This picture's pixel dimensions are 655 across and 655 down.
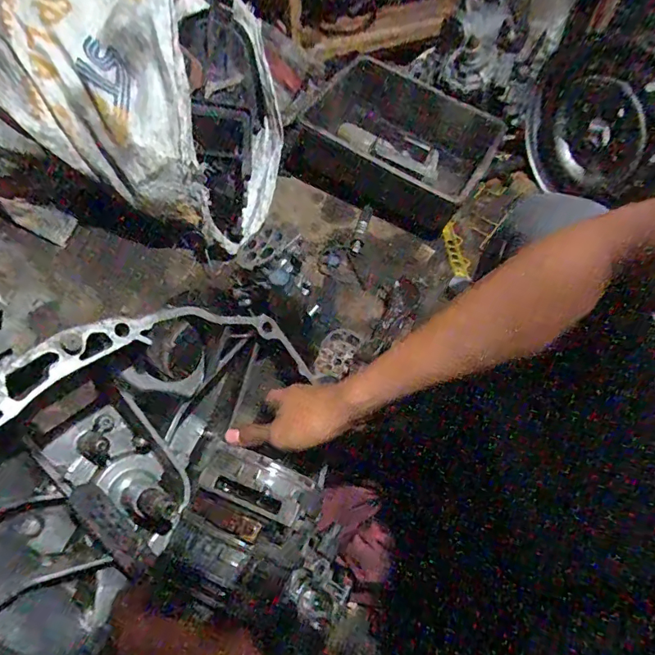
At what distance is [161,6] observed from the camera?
719 mm

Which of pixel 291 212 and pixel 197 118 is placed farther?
pixel 291 212

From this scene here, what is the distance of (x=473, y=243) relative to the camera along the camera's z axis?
3.389 feet

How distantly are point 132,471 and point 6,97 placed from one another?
26.42 inches

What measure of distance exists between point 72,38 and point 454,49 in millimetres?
715

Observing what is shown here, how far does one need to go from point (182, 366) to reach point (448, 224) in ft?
2.37

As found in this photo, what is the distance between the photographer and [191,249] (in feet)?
3.10

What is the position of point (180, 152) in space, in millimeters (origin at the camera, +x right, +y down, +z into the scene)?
(-248, -296, 809)

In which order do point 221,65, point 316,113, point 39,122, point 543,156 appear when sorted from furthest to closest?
1. point 316,113
2. point 543,156
3. point 221,65
4. point 39,122

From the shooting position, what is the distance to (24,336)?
0.88 meters

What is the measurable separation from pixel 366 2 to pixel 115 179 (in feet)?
2.28

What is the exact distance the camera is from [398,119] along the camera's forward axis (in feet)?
3.69

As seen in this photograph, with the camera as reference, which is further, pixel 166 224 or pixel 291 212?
pixel 291 212

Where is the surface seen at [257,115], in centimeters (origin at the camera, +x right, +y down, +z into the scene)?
(-13.9, -42.4, 95.8)

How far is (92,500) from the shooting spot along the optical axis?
1.582 ft

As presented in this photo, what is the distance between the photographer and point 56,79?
2.566ft

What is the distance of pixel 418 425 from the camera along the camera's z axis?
0.40m

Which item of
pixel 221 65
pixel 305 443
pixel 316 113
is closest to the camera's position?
pixel 305 443

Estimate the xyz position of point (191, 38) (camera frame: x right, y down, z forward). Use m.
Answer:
(-0.235, -0.501, 0.839)

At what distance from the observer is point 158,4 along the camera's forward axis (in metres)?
0.72

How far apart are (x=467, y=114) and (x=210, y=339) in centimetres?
82.2

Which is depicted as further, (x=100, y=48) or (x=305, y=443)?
(x=100, y=48)

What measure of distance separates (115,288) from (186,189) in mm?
270
